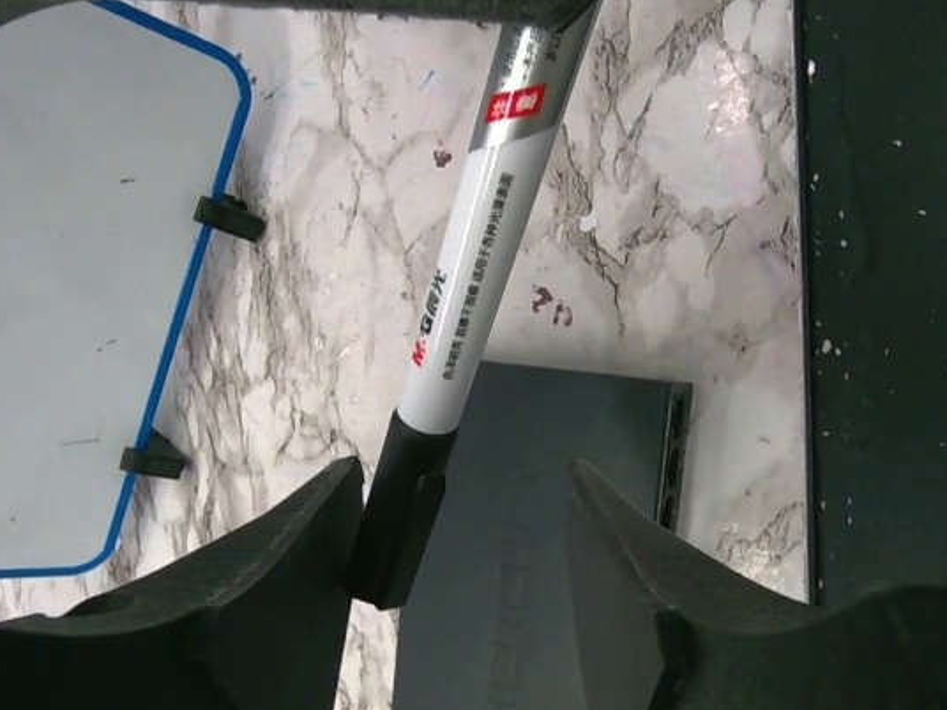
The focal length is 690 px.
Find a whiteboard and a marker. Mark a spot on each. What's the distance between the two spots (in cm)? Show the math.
Whiteboard: pixel (82, 128), depth ~ 30.0 cm
Marker: pixel (536, 62), depth ~ 8.1 cm
Difference in the image plane ~ 20.0 cm
Depth difference = 30.0 - 8.1 = 21.9 cm
Straight-line distance = sqrt(difference in the image plane**2 + depth difference**2) = sqrt(20.0**2 + 21.9**2) = 29.7 cm
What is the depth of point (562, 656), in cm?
23.6
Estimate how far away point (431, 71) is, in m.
0.296
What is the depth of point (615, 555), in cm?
9.2
